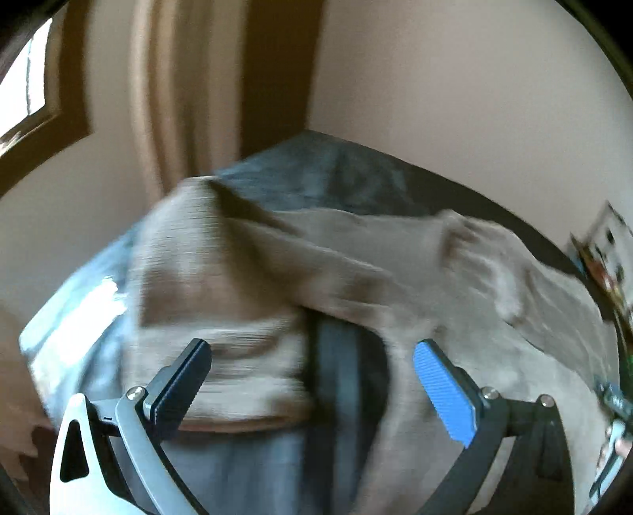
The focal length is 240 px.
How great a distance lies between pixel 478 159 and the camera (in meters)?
1.183

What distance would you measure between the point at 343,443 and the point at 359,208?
0.915ft

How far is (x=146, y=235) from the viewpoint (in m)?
0.150

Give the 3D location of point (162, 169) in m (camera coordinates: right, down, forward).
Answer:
(-0.430, -0.266, 0.544)

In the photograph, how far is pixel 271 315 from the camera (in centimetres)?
16.9

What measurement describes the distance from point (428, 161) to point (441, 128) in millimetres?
247

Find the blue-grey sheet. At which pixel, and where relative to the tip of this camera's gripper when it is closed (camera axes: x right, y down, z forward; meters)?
(332,396), offset (0.012, 0.057, 0.020)

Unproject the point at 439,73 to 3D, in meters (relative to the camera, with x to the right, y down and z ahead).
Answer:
(0.718, -1.104, 0.931)

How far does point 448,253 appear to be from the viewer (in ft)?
0.821

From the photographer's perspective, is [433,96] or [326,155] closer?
[326,155]

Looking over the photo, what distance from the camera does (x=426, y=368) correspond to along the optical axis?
92 mm

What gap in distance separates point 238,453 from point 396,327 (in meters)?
0.152

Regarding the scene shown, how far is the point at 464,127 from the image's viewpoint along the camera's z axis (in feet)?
3.590

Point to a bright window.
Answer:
[28,75]

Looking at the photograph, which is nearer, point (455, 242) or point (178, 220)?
point (178, 220)

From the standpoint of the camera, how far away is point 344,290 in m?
0.192

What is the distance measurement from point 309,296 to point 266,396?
8.5 centimetres

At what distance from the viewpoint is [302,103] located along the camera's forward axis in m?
1.260

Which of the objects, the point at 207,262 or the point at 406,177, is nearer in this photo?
the point at 207,262
